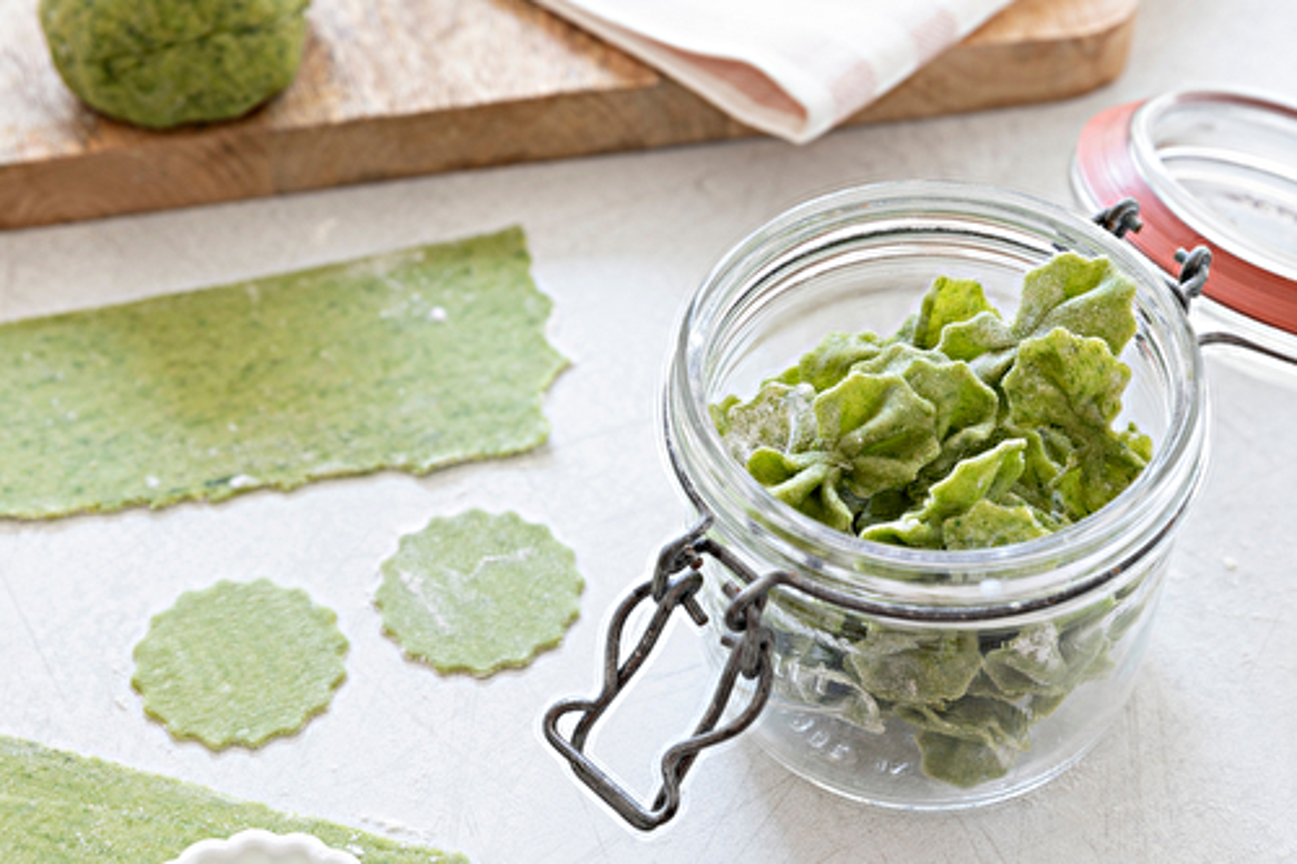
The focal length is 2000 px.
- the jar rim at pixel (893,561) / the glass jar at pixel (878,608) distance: 12 mm
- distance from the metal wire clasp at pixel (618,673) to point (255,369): 180 mm
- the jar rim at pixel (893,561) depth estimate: 360 mm
